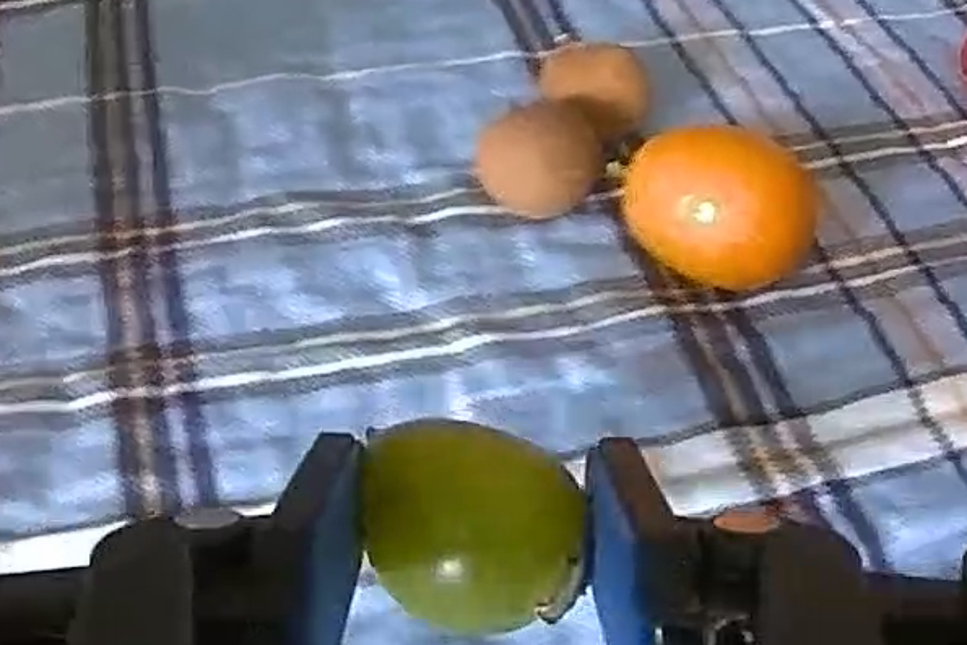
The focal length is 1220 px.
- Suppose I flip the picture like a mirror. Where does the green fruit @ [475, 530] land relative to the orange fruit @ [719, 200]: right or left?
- right
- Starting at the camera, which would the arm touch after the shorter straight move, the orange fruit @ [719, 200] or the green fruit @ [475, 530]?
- the green fruit
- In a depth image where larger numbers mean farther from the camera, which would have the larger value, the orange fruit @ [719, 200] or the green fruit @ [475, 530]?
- the orange fruit
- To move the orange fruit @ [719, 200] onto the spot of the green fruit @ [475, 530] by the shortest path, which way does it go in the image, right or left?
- left
